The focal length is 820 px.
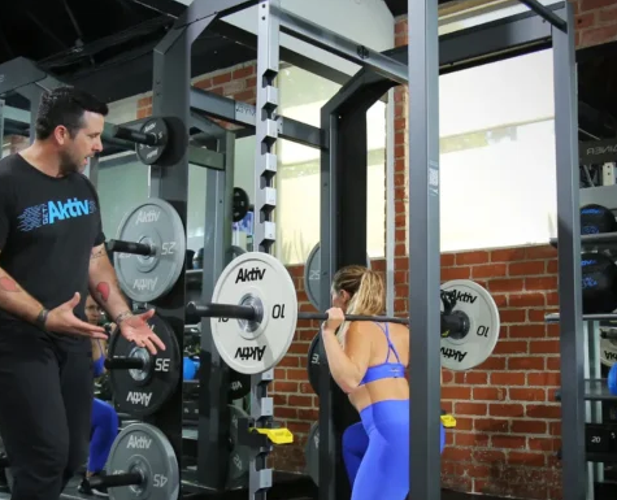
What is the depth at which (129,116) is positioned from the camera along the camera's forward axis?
14.7 ft

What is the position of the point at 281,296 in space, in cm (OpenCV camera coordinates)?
(-9, 16, 279)

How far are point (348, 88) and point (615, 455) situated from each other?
7.34 ft

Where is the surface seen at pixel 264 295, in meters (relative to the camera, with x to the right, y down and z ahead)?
(-0.15, 0.16, 2.85)

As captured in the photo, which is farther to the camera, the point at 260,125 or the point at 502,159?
the point at 502,159

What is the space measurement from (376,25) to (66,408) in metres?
3.59

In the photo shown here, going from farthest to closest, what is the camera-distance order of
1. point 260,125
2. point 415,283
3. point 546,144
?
point 546,144 > point 260,125 > point 415,283

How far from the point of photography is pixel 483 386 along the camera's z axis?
185 inches

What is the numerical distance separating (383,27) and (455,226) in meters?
1.45

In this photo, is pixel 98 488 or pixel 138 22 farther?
pixel 138 22

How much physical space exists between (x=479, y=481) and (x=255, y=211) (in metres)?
2.53

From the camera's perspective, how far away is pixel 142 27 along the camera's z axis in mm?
4287

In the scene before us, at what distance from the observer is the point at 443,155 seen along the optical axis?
5.07m

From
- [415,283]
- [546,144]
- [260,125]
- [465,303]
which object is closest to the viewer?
[415,283]

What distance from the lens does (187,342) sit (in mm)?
5033

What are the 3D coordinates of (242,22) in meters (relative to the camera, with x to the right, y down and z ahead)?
(-0.37, -1.27, 4.61)

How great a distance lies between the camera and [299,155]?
5570mm

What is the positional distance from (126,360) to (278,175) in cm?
254

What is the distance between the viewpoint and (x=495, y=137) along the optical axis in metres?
4.83

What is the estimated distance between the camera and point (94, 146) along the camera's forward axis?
2667 millimetres

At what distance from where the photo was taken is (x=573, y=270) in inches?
135

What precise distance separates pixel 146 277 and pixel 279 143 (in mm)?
2399

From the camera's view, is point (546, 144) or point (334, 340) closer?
point (334, 340)
